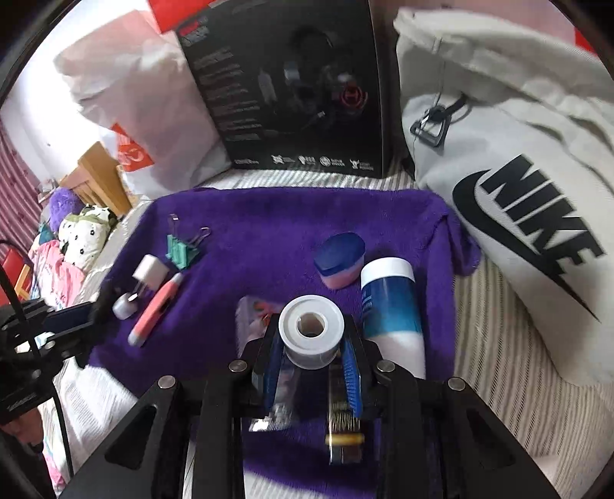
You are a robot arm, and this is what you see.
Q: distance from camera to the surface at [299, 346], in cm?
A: 10 cm
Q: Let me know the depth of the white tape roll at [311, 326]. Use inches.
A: 4 in
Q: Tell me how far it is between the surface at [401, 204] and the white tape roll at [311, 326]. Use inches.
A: 5 in
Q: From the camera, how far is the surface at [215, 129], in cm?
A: 26 cm
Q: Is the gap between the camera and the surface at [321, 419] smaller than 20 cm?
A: yes
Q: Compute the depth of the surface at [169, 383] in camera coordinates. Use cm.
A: 6 cm
